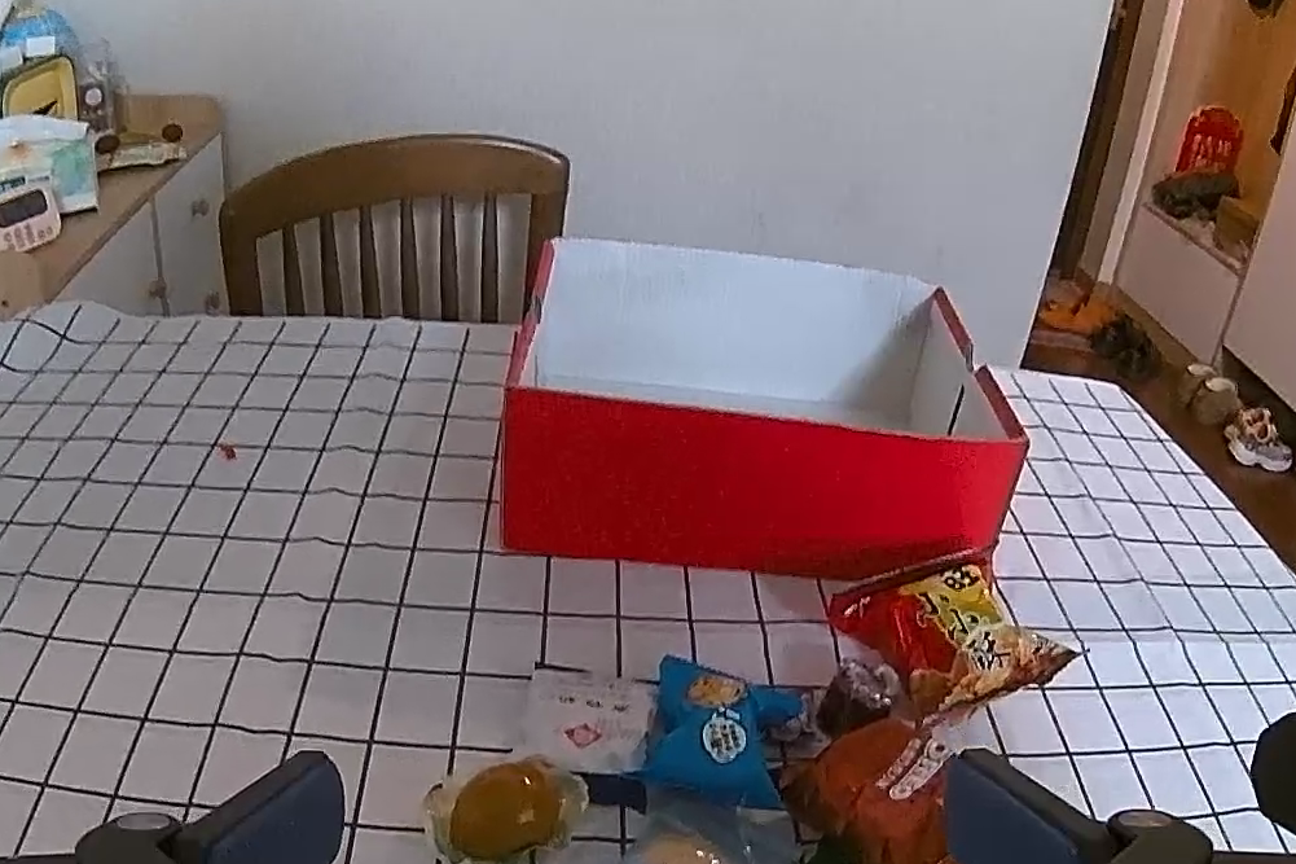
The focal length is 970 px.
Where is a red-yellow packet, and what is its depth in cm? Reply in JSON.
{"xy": [939, 622], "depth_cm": 44.8}
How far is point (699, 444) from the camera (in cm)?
49.0
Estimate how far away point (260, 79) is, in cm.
117.0
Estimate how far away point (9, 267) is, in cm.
68.8
